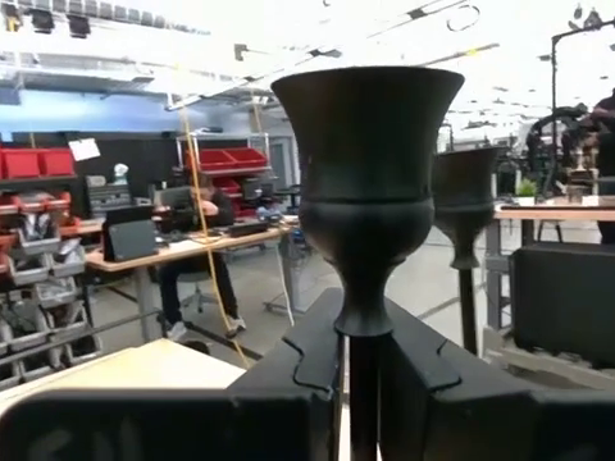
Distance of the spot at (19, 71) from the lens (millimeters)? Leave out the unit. 4221
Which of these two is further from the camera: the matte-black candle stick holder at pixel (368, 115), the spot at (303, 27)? spot at (303, 27)
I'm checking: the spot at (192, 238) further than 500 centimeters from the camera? No
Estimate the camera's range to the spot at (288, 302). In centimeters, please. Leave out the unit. 323.1
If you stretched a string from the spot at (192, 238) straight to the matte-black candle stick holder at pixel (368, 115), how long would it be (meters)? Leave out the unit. 2.590
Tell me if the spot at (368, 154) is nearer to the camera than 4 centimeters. No
